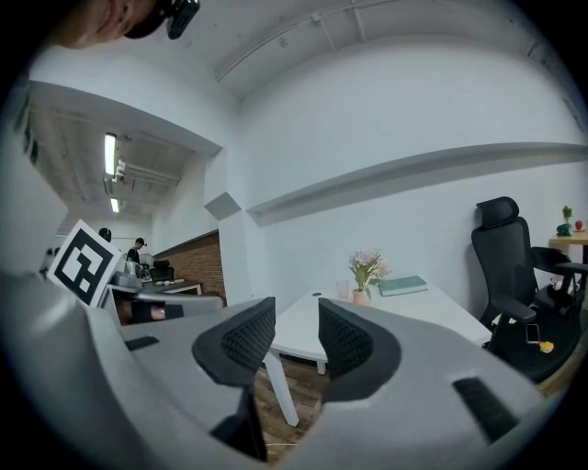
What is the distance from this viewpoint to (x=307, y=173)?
90.6cm

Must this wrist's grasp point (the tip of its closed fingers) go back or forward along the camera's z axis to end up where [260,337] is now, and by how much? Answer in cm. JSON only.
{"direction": "back", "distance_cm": 2.2}

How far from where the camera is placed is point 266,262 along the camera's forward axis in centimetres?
122.7

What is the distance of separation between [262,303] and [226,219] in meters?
1.349

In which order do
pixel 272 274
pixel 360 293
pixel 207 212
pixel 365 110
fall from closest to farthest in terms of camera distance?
pixel 360 293 → pixel 365 110 → pixel 272 274 → pixel 207 212

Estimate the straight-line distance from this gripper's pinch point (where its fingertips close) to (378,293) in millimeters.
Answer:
803

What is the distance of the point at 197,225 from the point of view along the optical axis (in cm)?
177.0

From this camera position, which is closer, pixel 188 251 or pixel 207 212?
pixel 207 212

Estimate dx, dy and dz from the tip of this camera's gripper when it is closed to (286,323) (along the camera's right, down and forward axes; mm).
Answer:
(-33, 361, 451)

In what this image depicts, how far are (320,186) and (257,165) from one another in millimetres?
616

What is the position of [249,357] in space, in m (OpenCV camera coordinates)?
(-0.030, 0.082, 0.070)

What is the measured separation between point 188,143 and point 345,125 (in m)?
1.420

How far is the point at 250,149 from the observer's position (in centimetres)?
122.1

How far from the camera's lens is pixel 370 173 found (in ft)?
2.626

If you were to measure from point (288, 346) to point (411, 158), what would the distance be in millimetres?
1100

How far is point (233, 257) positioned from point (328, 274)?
2.717ft

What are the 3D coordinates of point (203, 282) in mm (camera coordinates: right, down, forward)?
(-1411, 777, 1842)

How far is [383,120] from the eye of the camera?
659 millimetres

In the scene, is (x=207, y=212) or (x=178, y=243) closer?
(x=207, y=212)

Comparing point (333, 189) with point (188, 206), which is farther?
point (188, 206)

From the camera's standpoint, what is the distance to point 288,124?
1.014m

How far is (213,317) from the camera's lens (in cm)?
7.0

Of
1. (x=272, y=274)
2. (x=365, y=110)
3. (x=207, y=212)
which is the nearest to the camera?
(x=365, y=110)

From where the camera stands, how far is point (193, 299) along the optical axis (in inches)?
4.96

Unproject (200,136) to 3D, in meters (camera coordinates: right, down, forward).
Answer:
(-0.873, -0.888, 0.984)

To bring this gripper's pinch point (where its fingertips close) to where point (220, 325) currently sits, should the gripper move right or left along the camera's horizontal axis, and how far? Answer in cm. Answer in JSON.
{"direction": "left", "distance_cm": 3.5}

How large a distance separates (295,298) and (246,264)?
48.7 cm
